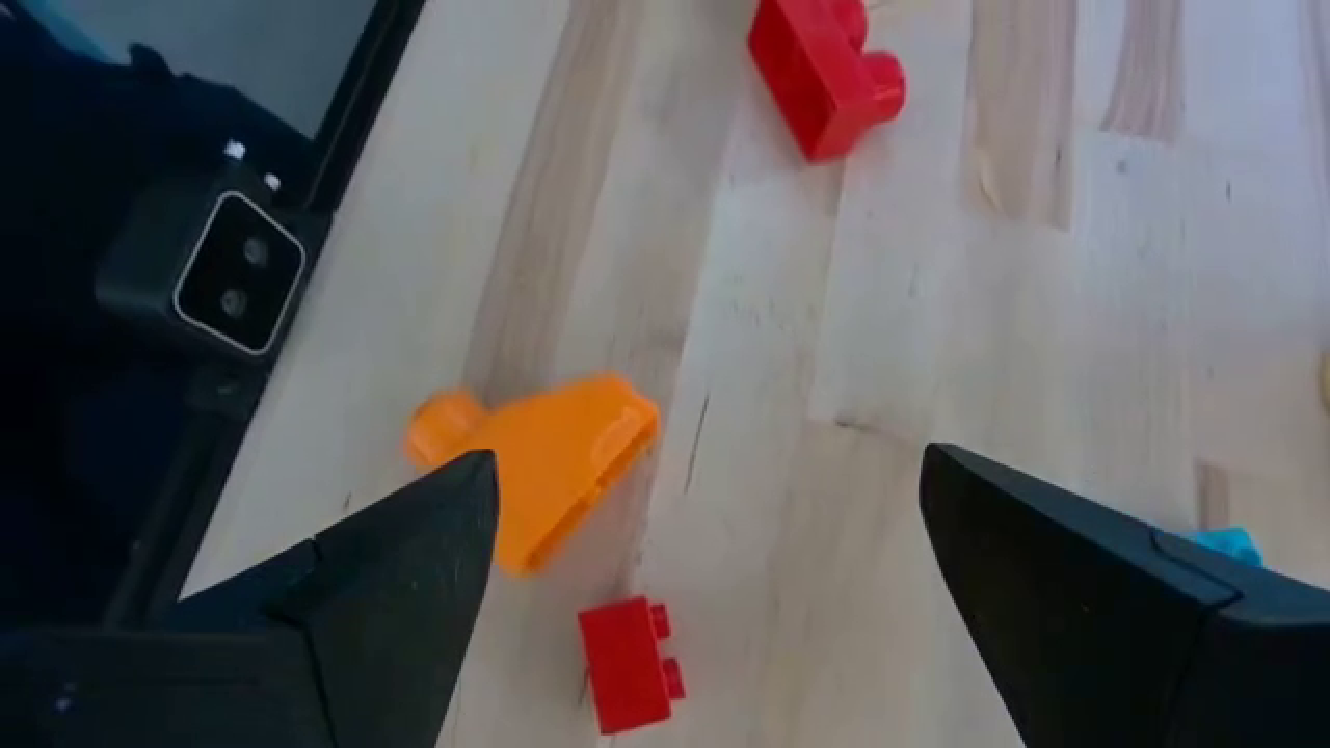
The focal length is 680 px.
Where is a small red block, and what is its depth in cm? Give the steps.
Position in the image: (630, 665)
Opposite edges: (586, 674), (667, 656)
Span in pixels = sqrt((667 - 586)^2 + (674 - 656)^2) = 83 px
True span ≈ 2.2 cm
Distance from the camera = focal length * true span / span in pixels = 680 * 2.2 / 83 = 18.0 cm
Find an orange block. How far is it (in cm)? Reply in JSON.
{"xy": [539, 468], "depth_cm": 19.6}
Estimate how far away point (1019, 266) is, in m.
0.250
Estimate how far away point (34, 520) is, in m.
0.225
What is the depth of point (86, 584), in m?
0.218
